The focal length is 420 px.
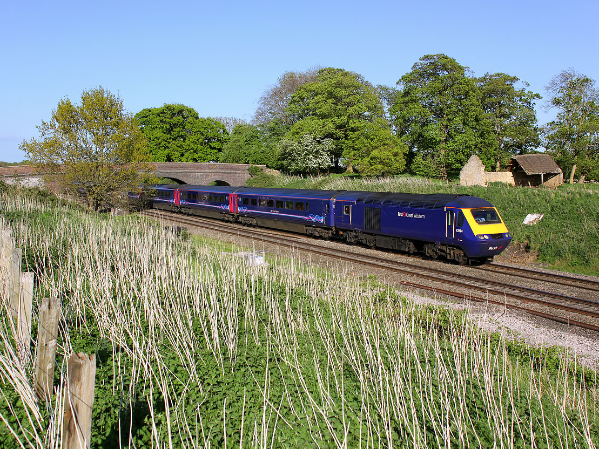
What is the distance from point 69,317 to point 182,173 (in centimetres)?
4095

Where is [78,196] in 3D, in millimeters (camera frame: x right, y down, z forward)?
(-13016, -1670, 24334)

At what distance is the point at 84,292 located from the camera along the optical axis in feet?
30.5

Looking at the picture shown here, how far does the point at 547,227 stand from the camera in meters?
20.3

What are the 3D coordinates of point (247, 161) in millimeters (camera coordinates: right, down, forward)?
(-7616, -9138, 60700)

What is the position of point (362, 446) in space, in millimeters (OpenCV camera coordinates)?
(748, 2629, 4998)

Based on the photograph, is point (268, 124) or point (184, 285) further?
point (268, 124)

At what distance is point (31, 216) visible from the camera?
18468mm

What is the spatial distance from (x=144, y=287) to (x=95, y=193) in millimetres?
17653

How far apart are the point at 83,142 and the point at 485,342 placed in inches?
887

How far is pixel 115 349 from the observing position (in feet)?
23.9

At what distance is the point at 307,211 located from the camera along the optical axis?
23.3m

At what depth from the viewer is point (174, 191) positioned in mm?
36856

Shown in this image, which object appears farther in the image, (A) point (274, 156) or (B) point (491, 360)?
(A) point (274, 156)

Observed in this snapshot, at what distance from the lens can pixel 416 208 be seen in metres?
17.7

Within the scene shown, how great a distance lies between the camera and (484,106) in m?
47.7

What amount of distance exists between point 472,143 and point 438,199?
2591 cm

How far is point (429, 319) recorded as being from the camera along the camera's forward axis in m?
10.0

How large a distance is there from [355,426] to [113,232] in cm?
1415

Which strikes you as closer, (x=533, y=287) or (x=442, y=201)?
(x=533, y=287)

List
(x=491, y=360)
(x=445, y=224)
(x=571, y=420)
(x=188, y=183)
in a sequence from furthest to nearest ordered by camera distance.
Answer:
(x=188, y=183)
(x=445, y=224)
(x=491, y=360)
(x=571, y=420)

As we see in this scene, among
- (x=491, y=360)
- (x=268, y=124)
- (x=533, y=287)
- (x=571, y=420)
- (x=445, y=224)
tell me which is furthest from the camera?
(x=268, y=124)

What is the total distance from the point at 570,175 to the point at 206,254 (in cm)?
4061
